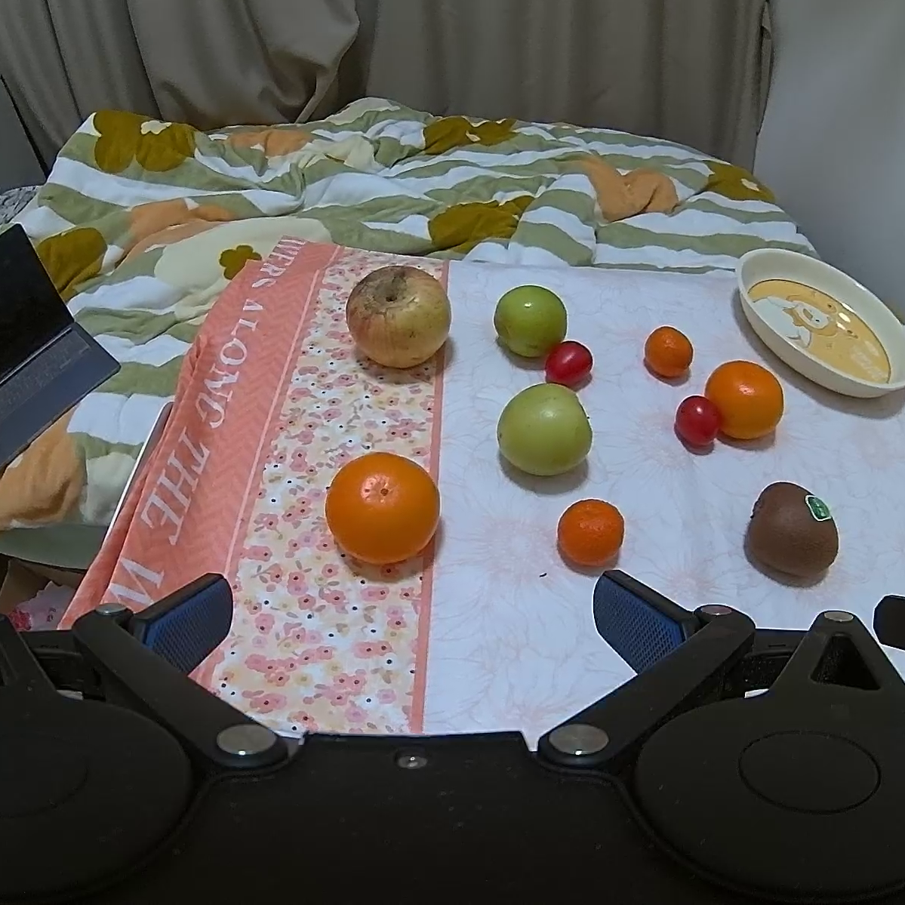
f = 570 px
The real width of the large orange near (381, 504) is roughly 58 millimeters.
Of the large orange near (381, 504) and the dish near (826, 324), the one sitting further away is the dish.
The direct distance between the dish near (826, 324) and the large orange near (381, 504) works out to 461 millimeters.
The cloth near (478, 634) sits 273 millimeters from the camera.
